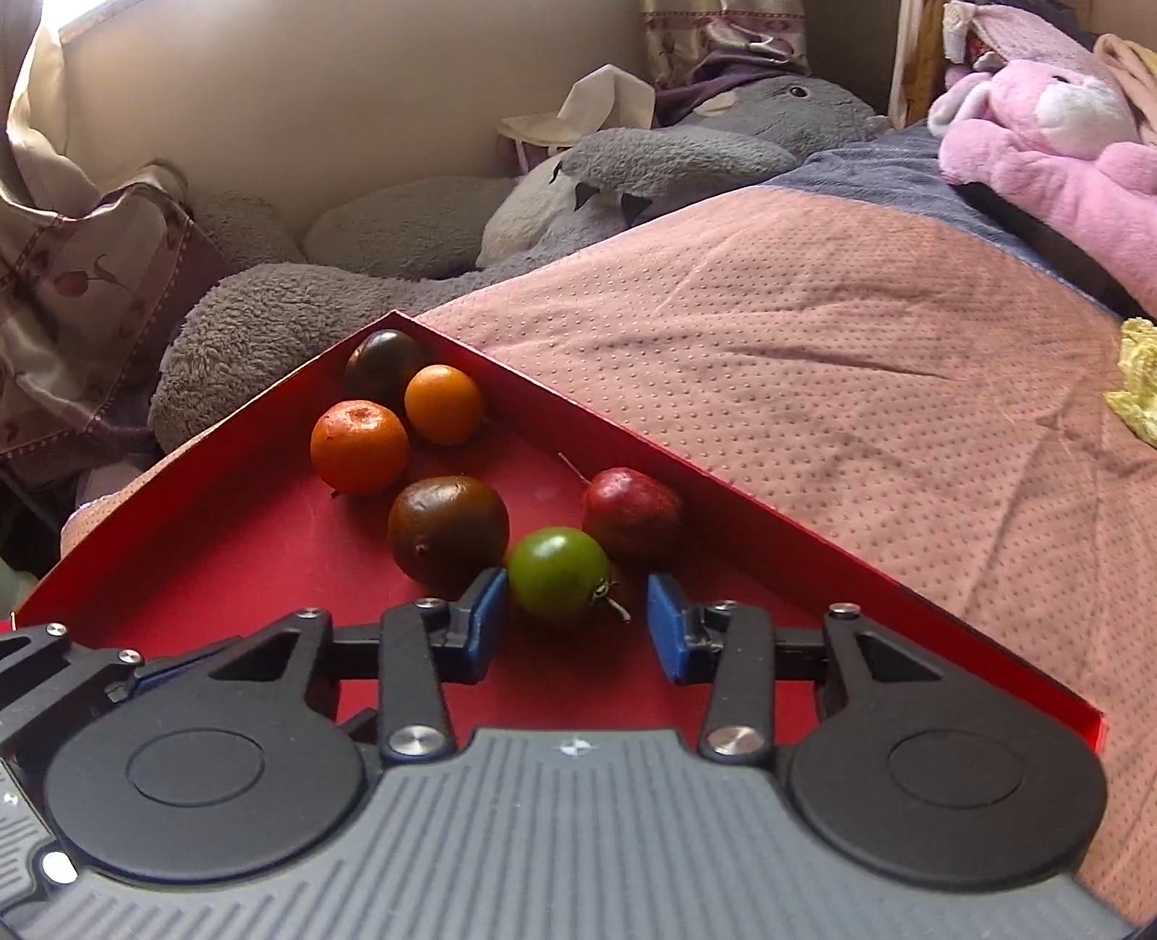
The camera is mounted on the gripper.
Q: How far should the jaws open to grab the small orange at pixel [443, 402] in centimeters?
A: 3.4
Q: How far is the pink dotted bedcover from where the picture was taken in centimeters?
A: 22.5
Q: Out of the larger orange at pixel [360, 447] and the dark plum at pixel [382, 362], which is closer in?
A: larger orange
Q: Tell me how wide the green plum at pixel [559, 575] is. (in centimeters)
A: 3.0
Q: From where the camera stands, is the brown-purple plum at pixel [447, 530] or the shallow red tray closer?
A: brown-purple plum
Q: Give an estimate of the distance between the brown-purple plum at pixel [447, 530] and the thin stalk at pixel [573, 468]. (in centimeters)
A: 6.5
